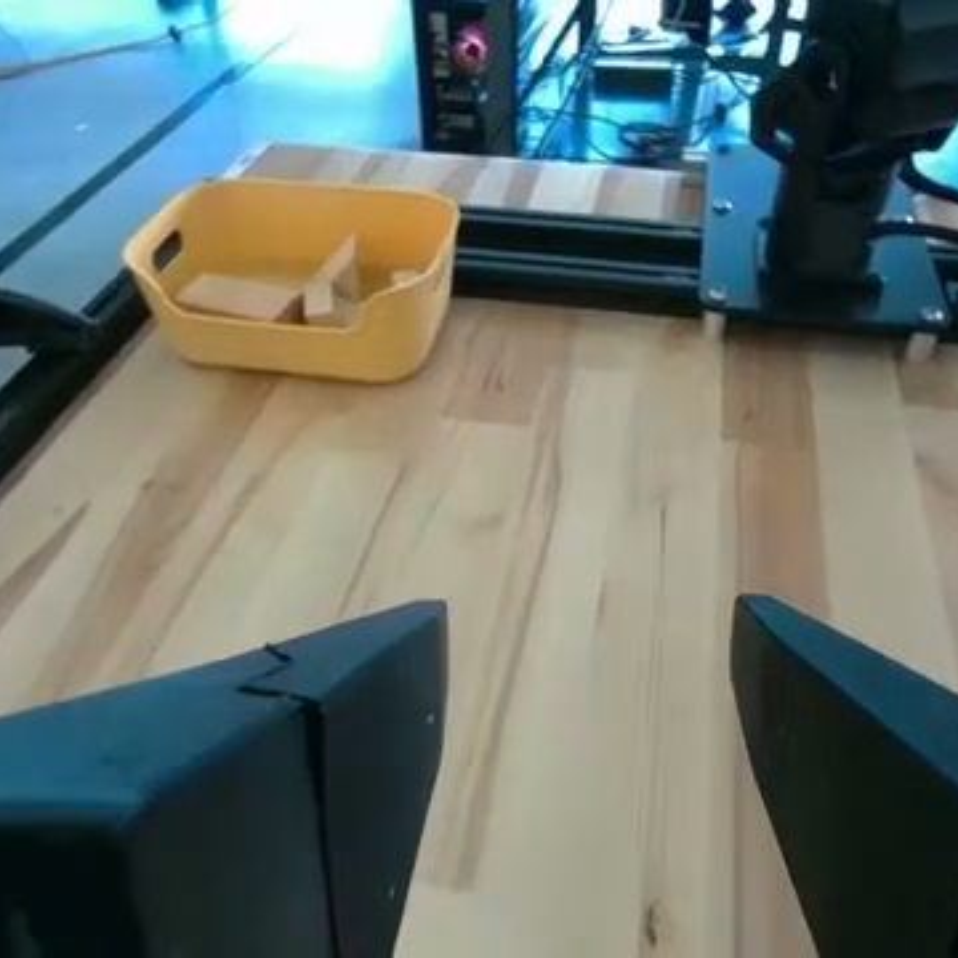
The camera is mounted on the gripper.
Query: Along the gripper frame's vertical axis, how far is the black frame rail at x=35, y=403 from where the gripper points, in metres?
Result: Down by 0.045 metres.
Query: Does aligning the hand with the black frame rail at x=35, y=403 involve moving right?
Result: No.
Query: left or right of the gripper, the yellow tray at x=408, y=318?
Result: Left.
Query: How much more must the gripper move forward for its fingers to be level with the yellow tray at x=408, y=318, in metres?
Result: 0.315 metres.
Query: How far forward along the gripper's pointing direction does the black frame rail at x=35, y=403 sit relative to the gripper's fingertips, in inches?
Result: 11.7 inches.
